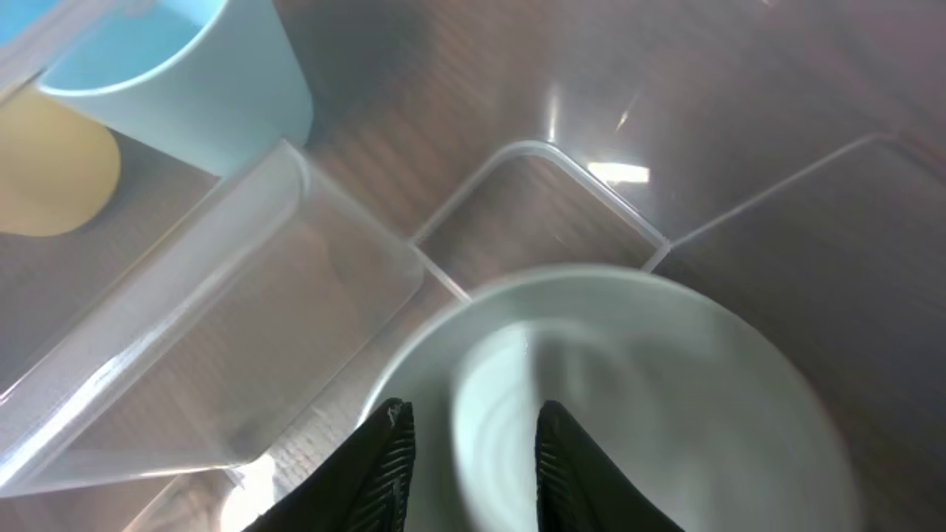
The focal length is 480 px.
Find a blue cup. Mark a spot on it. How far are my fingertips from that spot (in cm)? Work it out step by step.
Where the fingertips would meet: pixel (467, 440), depth ≈ 9.5 cm
Blue cup: pixel (182, 73), depth ≈ 12.3 cm
Ahead = object depth − fingertip depth = 12.3 − 9.5 = 2.8 cm
Right of the fingertips ≈ -7.4 cm
Down from the fingertips ≈ -8.4 cm
Total distance = √(ahead² + right² + down²) = √(2.8² + (-7.4)² + (-8.4)²) = 11.5 cm
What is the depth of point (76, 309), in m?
0.196
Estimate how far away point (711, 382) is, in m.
0.154
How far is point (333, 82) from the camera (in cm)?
21.3
